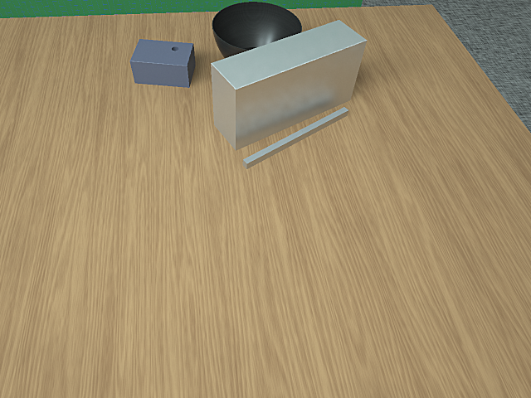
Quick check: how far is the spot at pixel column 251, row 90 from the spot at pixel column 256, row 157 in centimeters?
approximately 8.3 centimeters
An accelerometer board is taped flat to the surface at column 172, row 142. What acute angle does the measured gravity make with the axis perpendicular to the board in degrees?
approximately 0°
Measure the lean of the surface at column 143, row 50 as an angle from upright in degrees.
approximately 90°
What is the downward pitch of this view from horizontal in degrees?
approximately 53°
